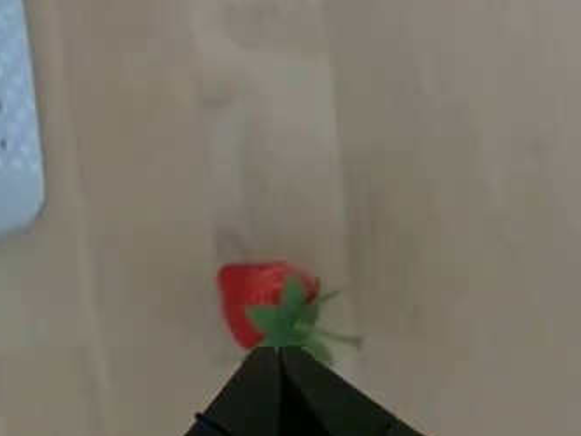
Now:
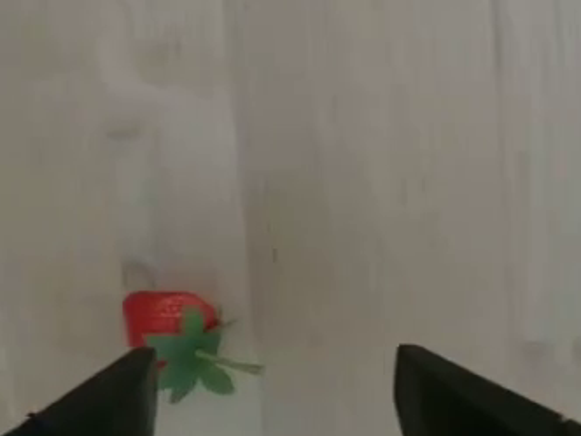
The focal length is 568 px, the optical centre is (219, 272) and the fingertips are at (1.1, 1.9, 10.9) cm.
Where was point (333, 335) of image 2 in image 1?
[437, 308]
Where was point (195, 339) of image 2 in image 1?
[294, 311]
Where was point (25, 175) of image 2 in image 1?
[118, 146]
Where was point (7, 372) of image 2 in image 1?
[102, 346]
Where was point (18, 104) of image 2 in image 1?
[111, 73]
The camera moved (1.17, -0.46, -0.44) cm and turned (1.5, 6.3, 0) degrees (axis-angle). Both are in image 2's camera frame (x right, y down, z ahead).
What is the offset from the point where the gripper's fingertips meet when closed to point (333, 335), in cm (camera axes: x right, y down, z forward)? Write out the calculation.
In image 1: (437, 308)
Lens distortion: small
Without the rotation = (437, 308) rotated by (-1.5, -6.3, 0) degrees = (368, 321)
Parallax in x = 368 - 333 = 35 px
Pixels from centre = 368 - 219 = 149 px
Depth = (focal length × move right - pixels from centre × move ahead) / parallax = (568 × 1.17 - 149 × (-0.44)) / 35 = (664.56 - (-65.56)) / 35 = 730.12 / 35 = 20.9 cm
Right of the camera = (x - centre x) × depth / focal length = (333 - 219) × 20.9 / 568 = 4.2 cm
Down from the camera = (y - centre y) × depth / focal length = (335 - 272) × 20.9 / 568 = 2.3 cm
From the fingertips = (right, down, depth) - fingertips = (4.2, 2.3, 20.9) - (1.1, 1.9, 10.9) = (3.1, 0.4, 10.0) cm
Between the fingers? no
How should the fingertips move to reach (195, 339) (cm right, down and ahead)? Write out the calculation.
In image 1: (294, 311)
Lens distortion: small
Without the rotation = (294, 311) rotated by (-1.5, -6.3, 0) degrees = (231, 326)
Parallax in x = 231 - 195 = 36 px
Pixels from centre = 231 - 219 = 12 px
Depth = (focal length × move right - pixels from centre × move ahead) / parallax = (568 × 1.17 - 12 × (-0.44)) / 36 = (664.56 - (-5.28)) / 36 = 669.84 / 36 = 18.6 cm
Right of the camera = (x - centre x) × depth / focal length = (195 - 219) × 18.6 / 568 = -0.8 cm
Down from the camera = (y - centre y) × depth / focal length = (339 - 272) × 18.6 / 568 = 2.2 cm
From the fingertips = (right, down, depth) - fingertips = (-0.8, 2.2, 18.6) - (1.1, 1.9, 10.9) = (-1.9, 0.3, 7.7) cm
Between the fingers? no
